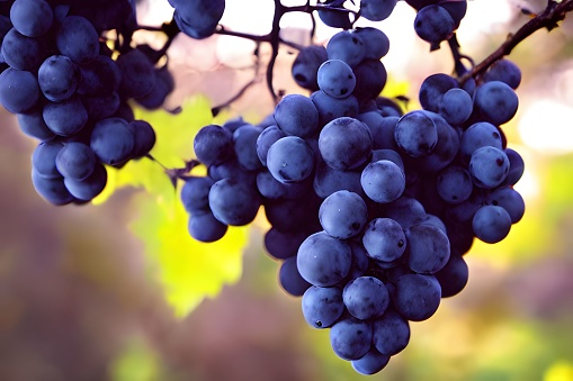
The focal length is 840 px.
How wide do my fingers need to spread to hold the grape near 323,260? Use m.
0.016m
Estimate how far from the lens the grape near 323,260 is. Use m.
0.248m
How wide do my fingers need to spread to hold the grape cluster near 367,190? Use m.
0.106m
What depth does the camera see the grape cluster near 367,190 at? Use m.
0.253m
